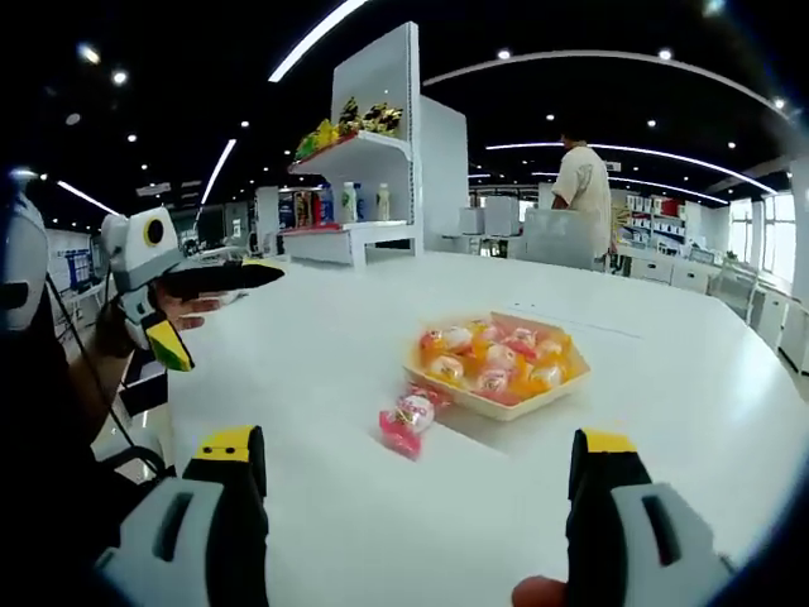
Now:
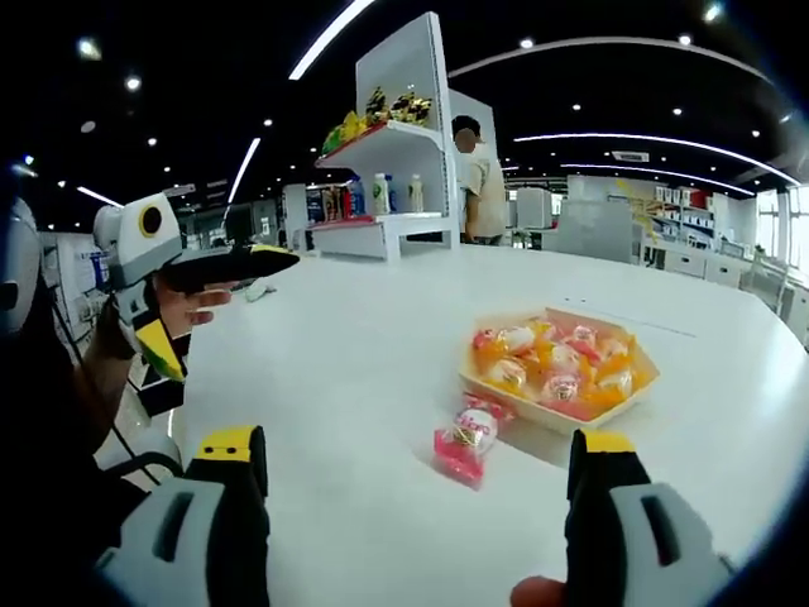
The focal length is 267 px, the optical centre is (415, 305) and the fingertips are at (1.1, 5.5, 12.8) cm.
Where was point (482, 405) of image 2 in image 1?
[421, 392]
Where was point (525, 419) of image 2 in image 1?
[460, 405]
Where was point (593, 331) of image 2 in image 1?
[533, 333]
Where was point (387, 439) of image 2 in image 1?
[343, 420]
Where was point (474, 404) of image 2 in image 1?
[415, 391]
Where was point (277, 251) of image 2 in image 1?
[263, 264]
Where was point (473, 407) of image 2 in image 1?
[413, 394]
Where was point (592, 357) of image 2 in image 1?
[529, 355]
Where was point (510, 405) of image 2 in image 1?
[446, 393]
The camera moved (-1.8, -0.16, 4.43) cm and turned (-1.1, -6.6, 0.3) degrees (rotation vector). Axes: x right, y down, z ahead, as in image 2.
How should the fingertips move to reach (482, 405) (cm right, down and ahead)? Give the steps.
Same point in image 1: (421, 392)
Lens distortion: too large to triangulate
Depth by eye ≈ 18.8 cm
Right of the camera ≈ 5.1 cm
Down from the camera ≈ 7.6 cm
Offset = (right, down, depth) - fingertips = (5.1, 7.6, 18.8) - (1.1, 5.5, 12.8) = (4.0, 2.1, 6.0) cm
Would the fingertips close on that exact spot? no
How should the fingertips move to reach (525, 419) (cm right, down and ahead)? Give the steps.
Same point in image 1: (460, 405)
Lens distortion: too large to triangulate
Depth by eye ≈ 18.1 cm
Right of the camera ≈ 8.5 cm
Down from the camera ≈ 8.8 cm
Offset = (right, down, depth) - fingertips = (8.5, 8.8, 18.1) - (1.1, 5.5, 12.8) = (7.4, 3.3, 5.3) cm
Would the fingertips close on that exact spot? no
